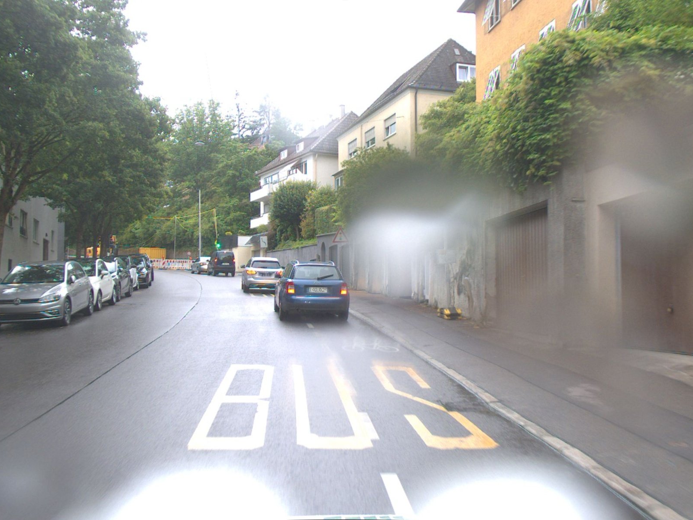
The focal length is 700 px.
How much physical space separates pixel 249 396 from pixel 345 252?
28.1 meters

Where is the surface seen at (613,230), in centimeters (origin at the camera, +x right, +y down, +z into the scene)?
(435, -46, 1144)

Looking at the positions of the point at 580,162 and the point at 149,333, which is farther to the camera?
the point at 149,333

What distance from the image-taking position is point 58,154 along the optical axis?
24906 millimetres

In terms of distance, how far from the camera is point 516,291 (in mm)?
14654

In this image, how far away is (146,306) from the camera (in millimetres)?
21689

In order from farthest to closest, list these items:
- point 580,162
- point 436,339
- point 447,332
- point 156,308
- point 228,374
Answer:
point 156,308, point 447,332, point 436,339, point 580,162, point 228,374

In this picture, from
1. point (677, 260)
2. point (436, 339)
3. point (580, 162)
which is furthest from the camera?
point (436, 339)

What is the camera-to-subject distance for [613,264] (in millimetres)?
11412

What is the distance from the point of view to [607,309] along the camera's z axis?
36.6ft

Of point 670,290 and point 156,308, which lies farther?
point 156,308

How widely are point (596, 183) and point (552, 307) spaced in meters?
2.19

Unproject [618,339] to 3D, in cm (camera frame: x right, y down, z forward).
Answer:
(440, 124, 1136)

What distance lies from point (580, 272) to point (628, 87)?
2.97 m

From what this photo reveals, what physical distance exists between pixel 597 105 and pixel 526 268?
148 inches

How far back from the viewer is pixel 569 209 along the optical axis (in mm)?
11724

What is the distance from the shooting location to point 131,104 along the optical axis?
2057 cm

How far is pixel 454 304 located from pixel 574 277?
6888 mm

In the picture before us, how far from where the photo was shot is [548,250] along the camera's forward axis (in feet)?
43.0

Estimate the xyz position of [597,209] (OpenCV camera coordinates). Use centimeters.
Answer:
(412, -79, 1153)

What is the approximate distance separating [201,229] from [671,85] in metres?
68.8

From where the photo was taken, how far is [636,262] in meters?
10.9

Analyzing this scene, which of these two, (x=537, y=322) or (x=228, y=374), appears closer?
(x=228, y=374)
